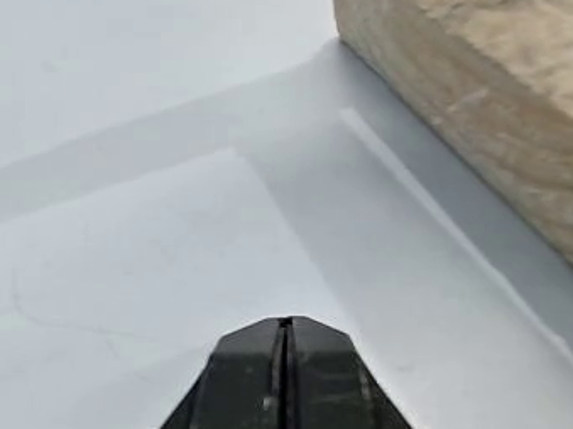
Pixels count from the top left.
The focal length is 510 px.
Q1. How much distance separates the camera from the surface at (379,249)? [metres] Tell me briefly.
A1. Somewhere near 0.119 m.

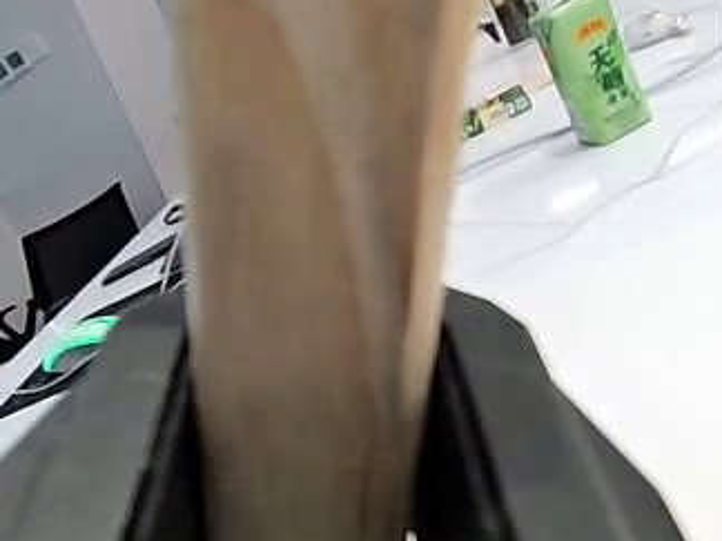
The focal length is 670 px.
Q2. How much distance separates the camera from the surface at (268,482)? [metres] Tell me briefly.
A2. Somewhere near 0.068 m.

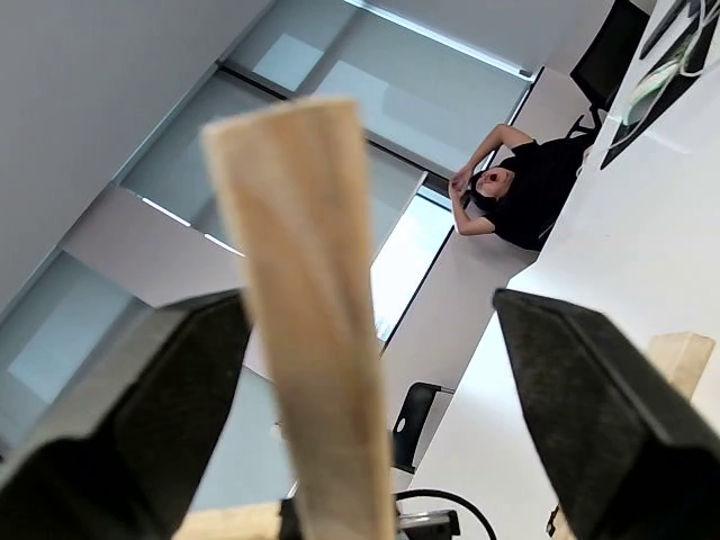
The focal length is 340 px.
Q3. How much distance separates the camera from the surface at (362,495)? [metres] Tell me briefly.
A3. Somewhere near 0.091 m.

